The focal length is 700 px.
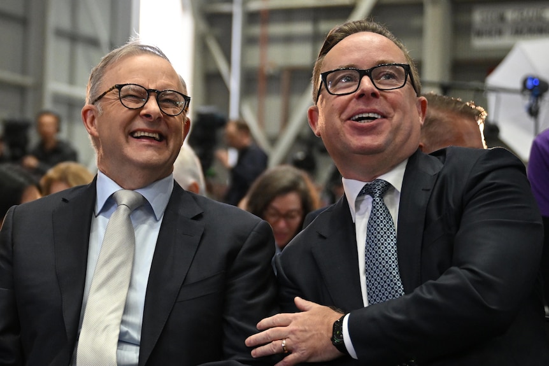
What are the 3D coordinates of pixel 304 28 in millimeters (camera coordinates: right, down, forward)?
(450, -2352, 10633)

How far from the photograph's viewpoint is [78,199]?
6.15ft

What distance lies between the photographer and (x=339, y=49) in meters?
1.85

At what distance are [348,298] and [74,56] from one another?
8.72 metres

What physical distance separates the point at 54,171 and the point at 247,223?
201 centimetres

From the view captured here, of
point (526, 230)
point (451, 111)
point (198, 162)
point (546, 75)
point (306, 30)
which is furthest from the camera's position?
point (306, 30)

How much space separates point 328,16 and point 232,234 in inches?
360

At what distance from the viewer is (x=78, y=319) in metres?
1.69

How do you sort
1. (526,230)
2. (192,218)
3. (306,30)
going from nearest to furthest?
(526,230)
(192,218)
(306,30)

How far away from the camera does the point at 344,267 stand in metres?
1.74

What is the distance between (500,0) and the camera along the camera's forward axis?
30.8ft

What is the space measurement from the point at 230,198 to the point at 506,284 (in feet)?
18.2

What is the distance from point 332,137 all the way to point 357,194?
0.16m

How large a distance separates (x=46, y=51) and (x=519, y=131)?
19.9ft

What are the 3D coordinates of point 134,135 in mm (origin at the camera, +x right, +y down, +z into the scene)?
(-369, -124, 1840)

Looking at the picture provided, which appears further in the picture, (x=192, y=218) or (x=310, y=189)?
(x=310, y=189)

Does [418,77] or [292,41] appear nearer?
[418,77]

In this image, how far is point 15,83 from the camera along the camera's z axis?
8.81 m

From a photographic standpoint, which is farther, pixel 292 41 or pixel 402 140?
pixel 292 41

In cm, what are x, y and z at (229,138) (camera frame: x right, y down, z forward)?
(-46, -45, 714)

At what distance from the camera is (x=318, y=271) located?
179 centimetres

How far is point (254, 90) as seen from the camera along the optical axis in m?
11.0

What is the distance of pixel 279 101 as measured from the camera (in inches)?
424
